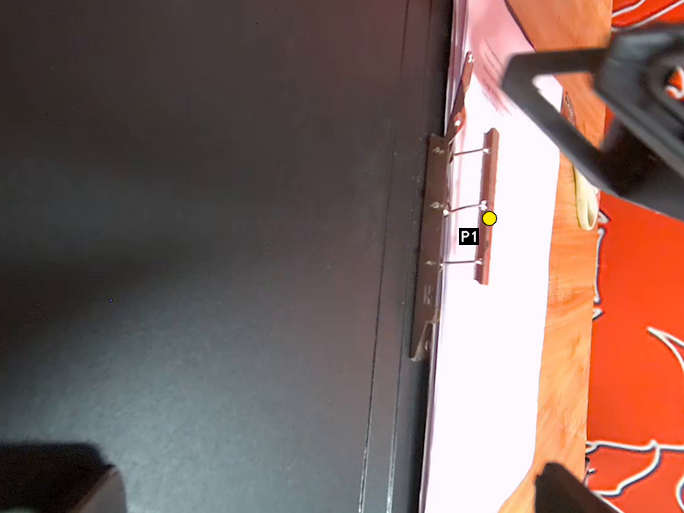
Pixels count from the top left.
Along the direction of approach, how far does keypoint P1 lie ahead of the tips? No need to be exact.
6 inches
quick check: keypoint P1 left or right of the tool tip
Right
